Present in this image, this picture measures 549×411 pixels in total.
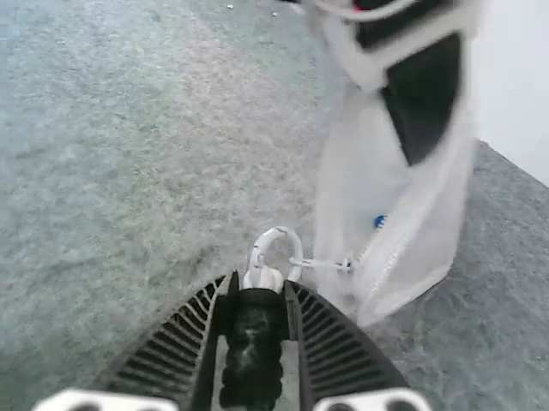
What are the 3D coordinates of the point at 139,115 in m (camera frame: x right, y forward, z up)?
(-0.135, 0.366, 0.086)

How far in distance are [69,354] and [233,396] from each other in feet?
0.524

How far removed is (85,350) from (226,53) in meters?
0.374

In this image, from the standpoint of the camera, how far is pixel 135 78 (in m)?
0.404

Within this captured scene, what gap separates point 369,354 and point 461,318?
0.227 m

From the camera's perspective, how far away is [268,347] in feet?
0.346

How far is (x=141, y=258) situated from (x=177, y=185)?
0.074 m

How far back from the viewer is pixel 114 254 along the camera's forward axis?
0.260 metres

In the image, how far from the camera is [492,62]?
0.420m

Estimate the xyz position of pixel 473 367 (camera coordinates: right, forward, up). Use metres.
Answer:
(0.127, 0.258, -0.108)

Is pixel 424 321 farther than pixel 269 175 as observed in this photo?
No

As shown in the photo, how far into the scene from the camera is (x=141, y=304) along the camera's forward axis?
241mm

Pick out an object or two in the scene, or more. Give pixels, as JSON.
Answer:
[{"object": "pull ring", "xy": [273, 252]}, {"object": "pouch", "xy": [386, 223]}]

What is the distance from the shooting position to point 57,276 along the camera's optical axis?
0.797 ft

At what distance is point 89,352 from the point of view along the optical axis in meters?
0.218

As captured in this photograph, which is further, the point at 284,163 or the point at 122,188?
the point at 284,163

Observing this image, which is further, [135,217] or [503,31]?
[503,31]

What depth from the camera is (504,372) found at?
10.27 inches
